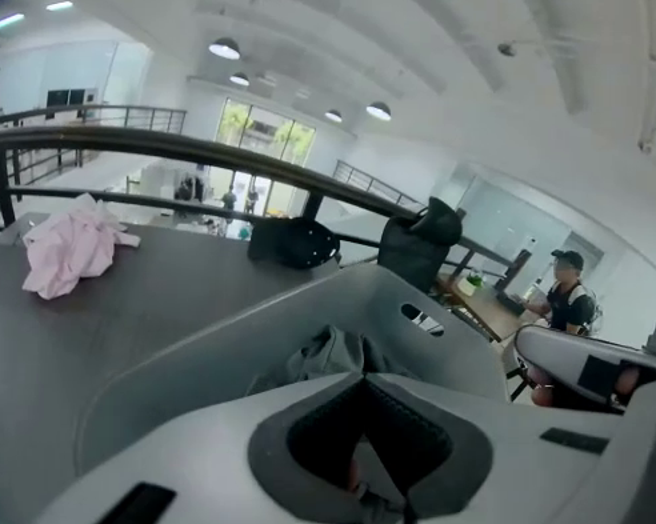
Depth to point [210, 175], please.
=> 6.12 metres
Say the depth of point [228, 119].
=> 5.28 metres
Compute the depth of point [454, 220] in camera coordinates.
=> 0.78 metres
